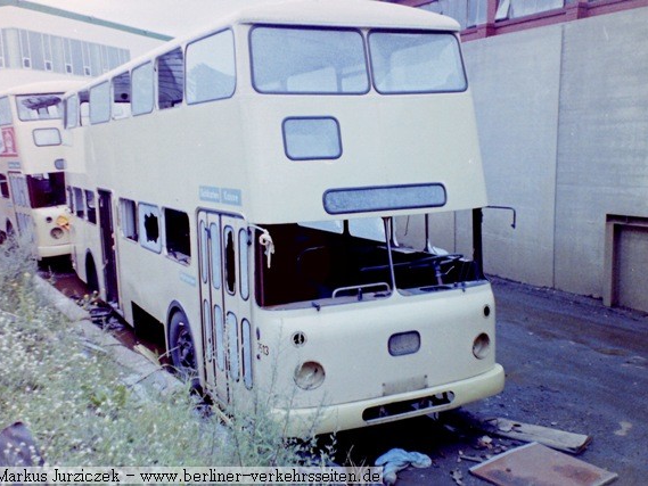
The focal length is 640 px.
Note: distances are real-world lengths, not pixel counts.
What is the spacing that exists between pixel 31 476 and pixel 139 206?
5692 mm

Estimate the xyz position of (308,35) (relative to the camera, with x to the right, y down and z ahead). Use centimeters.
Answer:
(-15, -189, 588)

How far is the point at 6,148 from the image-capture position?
16.7m

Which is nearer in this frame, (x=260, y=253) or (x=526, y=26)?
(x=260, y=253)

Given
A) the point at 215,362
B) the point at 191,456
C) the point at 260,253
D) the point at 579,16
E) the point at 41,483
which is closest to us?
the point at 41,483

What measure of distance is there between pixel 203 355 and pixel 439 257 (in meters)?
2.79

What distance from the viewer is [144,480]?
3707 mm

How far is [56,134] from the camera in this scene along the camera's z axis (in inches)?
621

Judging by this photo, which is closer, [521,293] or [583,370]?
[583,370]

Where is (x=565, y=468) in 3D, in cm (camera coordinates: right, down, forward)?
(220, 206, 581)

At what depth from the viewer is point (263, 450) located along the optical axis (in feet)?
14.9

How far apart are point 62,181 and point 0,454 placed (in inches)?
515

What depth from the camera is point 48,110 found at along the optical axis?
625 inches

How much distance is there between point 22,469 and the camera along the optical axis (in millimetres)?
3646

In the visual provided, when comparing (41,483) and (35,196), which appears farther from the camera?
(35,196)

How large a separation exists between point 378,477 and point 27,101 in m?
14.0

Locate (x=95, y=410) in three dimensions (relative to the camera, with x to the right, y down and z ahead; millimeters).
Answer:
(-1721, 1260, 4886)

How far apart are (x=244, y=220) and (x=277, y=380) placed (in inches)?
56.5

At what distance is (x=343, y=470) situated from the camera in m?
5.20

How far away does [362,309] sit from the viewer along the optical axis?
19.0 feet

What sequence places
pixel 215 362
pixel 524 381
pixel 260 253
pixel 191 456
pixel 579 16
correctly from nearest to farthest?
1. pixel 191 456
2. pixel 260 253
3. pixel 215 362
4. pixel 524 381
5. pixel 579 16

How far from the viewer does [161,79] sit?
7827mm

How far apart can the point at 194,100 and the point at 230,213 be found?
1.51 metres
